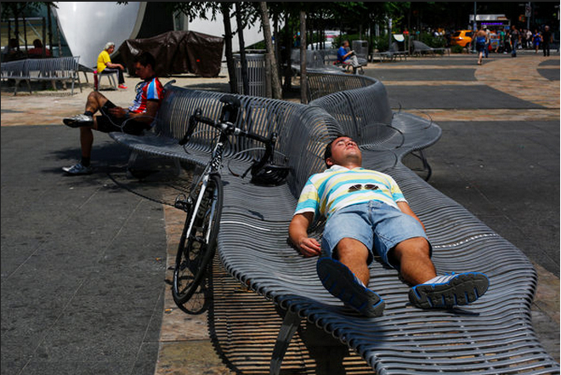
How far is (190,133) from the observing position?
5.39m

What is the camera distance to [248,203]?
16.7 feet

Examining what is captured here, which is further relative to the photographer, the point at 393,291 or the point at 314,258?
the point at 314,258

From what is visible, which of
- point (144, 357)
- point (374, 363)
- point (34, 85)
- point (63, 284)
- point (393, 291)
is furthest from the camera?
point (34, 85)

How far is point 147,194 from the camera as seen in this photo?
25.4 ft

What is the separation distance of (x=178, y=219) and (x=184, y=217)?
0.08 metres

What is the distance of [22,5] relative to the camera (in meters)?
24.9

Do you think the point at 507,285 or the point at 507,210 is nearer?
the point at 507,285

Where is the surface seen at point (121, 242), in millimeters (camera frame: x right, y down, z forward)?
(-1303, 452, 5988)

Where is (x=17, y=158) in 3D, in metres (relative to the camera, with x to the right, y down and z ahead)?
(-3.62, -0.40, 10.09)

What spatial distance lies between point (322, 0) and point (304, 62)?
5.85 feet

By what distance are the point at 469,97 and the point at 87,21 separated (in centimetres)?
1766

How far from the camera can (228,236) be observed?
167 inches

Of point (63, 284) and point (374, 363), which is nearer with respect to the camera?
point (374, 363)

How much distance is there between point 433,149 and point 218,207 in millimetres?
6301

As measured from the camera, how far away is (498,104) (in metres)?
15.8

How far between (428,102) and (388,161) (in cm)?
1058

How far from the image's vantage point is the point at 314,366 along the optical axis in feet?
12.2

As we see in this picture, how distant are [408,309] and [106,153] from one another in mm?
7950

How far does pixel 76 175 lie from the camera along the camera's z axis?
8.85 metres

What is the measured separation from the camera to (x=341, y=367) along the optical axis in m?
3.72

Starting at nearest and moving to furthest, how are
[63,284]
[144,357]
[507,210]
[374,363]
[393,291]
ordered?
1. [374,363]
2. [393,291]
3. [144,357]
4. [63,284]
5. [507,210]

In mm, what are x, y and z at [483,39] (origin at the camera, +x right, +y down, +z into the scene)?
(9884, -7211, 35719)
